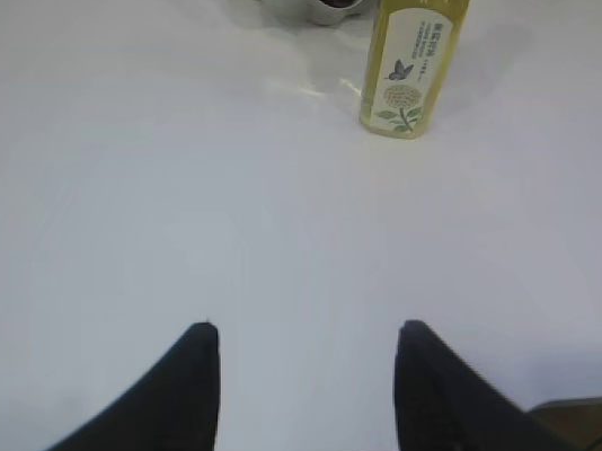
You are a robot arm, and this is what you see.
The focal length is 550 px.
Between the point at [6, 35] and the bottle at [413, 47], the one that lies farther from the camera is the point at [6, 35].
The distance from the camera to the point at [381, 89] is 424 mm.
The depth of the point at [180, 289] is 379 mm.
